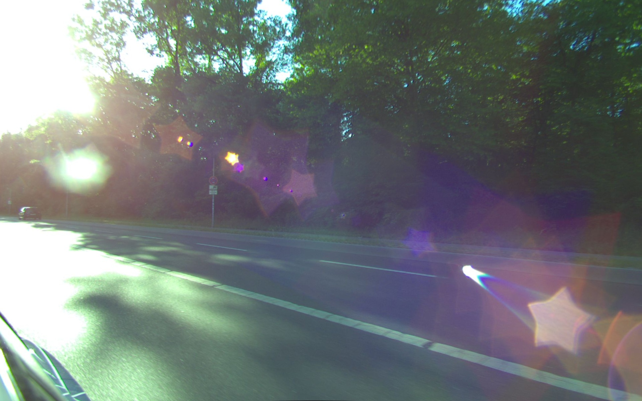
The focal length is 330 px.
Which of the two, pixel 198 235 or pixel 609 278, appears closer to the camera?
pixel 609 278

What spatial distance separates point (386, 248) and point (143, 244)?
9367 millimetres

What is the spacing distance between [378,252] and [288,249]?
290 cm

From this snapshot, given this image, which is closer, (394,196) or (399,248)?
(399,248)

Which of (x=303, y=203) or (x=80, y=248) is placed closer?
(x=80, y=248)

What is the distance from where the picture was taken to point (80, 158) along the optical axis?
3929cm

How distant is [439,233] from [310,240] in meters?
6.08

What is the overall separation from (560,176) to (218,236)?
17.3 m

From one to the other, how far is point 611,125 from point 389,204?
9.87 m

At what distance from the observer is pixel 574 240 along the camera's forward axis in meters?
11.9

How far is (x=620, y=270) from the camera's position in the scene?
22.0ft

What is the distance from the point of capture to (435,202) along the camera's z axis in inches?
631

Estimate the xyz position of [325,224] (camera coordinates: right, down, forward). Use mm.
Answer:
(623, 1558, 21059)

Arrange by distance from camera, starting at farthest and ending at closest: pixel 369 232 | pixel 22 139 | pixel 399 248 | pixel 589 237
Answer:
pixel 22 139, pixel 369 232, pixel 589 237, pixel 399 248

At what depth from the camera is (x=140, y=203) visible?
123ft

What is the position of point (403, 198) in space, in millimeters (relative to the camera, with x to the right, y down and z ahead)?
(4376, -20, 16774)

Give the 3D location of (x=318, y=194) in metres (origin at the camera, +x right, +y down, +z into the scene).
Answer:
(0.17, -0.26, 18.99)

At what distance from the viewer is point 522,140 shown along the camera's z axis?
23065mm

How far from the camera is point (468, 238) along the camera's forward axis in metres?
13.8

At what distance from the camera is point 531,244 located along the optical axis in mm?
11716

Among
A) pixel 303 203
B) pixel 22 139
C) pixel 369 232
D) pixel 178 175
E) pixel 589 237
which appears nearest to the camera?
pixel 589 237

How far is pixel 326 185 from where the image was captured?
2003 cm

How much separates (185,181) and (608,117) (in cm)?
3155
